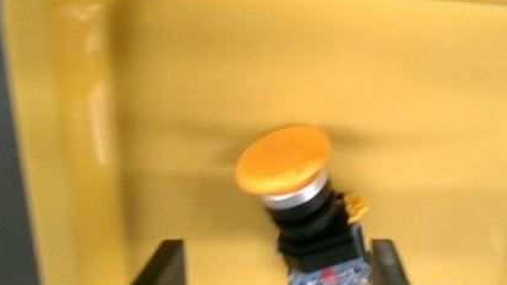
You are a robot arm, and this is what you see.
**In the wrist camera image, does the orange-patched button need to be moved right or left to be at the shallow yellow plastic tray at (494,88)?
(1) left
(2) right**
(2)

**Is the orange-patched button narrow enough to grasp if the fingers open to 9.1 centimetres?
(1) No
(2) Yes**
(2)

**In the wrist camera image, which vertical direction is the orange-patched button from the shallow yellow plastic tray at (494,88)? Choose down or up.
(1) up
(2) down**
(2)

